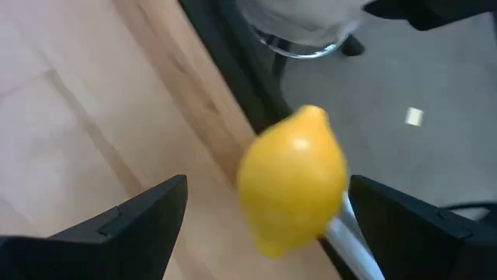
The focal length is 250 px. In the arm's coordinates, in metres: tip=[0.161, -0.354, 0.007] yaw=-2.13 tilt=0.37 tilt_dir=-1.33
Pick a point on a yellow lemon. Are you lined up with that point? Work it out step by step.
Yellow lemon: pixel (291, 180)
Where the gripper would land: (273, 186)
Offset right in the image ≈ 0.000 m
Offset up in the image ≈ 0.007 m
Image right, in the arm's axes = (cos(yaw), sin(yaw)) = (cos(-2.13), sin(-2.13)) = (-0.531, -0.848)
Image up, in the arm's axes = (-sin(yaw), cos(yaw)) = (0.848, -0.531)
Move = offset right × image right + offset up × image up = 0.000 × (-0.531, -0.848) + 0.007 × (0.848, -0.531) = (0.006, -0.004) m
Target = tip + move = (0.161, -0.354) + (0.006, -0.004) = (0.167, -0.358) m
Distance to move = √(0.006² + (-0.004)²) = 0.007 m
Lined up (within 0.02 m)? 0.007 < 0.02, so yes
